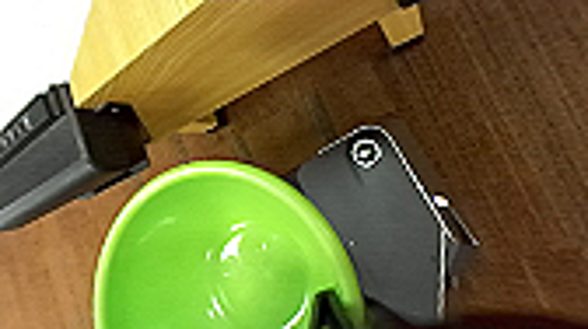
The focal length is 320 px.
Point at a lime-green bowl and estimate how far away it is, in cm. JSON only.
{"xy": [218, 253], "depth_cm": 17.6}
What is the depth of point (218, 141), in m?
1.197
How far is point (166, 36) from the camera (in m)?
0.181
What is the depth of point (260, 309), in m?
0.168
